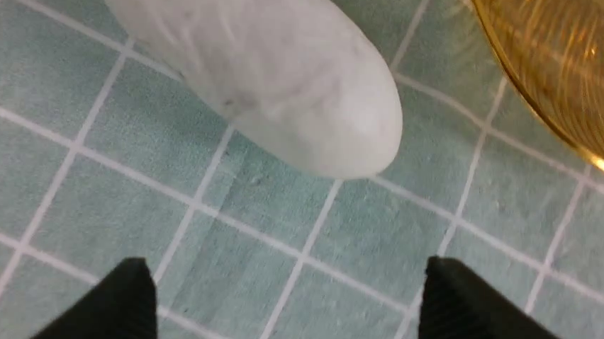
Along the camera's viewing axis, the spot at pixel (x=495, y=156) is 26.3 cm out.
The distance of the spot at pixel (x=364, y=319) from the spot at pixel (x=198, y=92) is about 11.1 cm.
The z-distance from the camera to the spot at pixel (x=113, y=105) is 23.1 cm.
From the look of it, the spot at pixel (x=256, y=304) is 24.3 cm from the camera.
Of the two, the spot at pixel (x=198, y=92) and the spot at pixel (x=364, y=319), the one nearest the camera is the spot at pixel (x=198, y=92).
The camera is separated from the spot at pixel (x=52, y=237) by 22.6 cm.
